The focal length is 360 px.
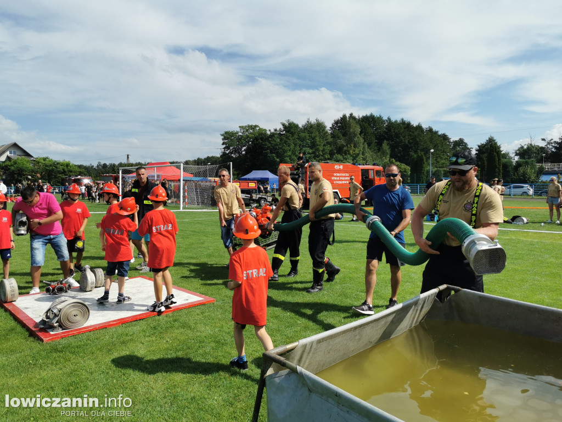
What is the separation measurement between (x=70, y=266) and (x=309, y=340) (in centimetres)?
621

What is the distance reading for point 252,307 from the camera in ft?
11.3

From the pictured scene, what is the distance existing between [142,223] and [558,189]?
17.1 m

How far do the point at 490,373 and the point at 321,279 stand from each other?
3.85 metres

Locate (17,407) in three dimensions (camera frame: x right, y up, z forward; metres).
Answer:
(-2.21, -1.65, 3.06)

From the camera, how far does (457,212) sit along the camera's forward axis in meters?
3.52

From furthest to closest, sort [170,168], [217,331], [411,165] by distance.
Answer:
[411,165] → [170,168] → [217,331]

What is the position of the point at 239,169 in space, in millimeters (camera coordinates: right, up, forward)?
(-8575, 8463, 74438)

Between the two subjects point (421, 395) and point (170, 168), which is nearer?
point (421, 395)

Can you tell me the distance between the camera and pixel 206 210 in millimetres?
25859

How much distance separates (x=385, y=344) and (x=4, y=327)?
15.7 feet

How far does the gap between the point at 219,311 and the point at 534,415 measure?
394 centimetres

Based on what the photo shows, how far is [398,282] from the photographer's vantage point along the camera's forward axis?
17.2 ft

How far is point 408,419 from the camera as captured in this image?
207 centimetres

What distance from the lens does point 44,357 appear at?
3.87 m

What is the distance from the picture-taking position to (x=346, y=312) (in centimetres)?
524

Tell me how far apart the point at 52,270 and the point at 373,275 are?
684cm

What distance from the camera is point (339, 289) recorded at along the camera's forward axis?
252 inches

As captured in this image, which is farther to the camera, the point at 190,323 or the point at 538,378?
the point at 190,323

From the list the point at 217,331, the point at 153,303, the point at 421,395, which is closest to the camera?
the point at 421,395

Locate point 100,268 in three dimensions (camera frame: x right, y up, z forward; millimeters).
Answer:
(-3239, -1037, 6527)

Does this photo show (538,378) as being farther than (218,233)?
No

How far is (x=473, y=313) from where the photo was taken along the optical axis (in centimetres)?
318
